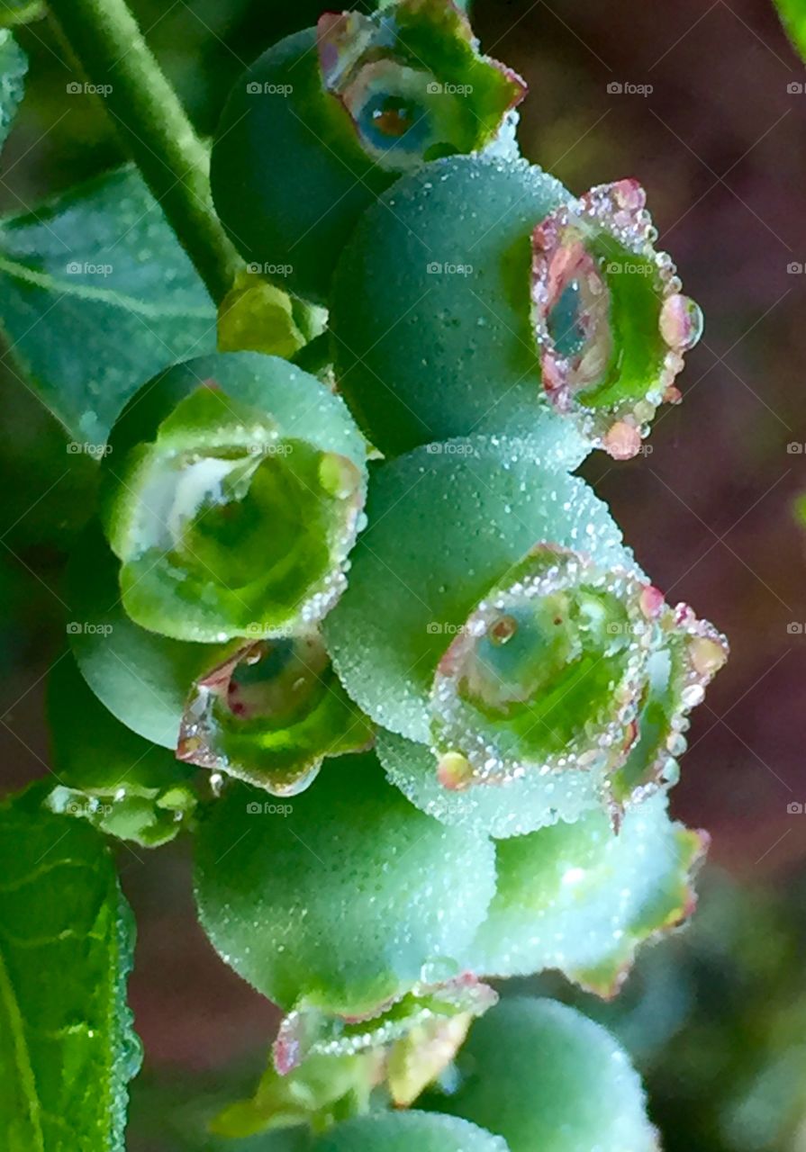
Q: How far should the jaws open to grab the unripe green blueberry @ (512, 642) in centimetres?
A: 1.0 cm
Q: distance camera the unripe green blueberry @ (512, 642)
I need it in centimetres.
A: 6.3 cm
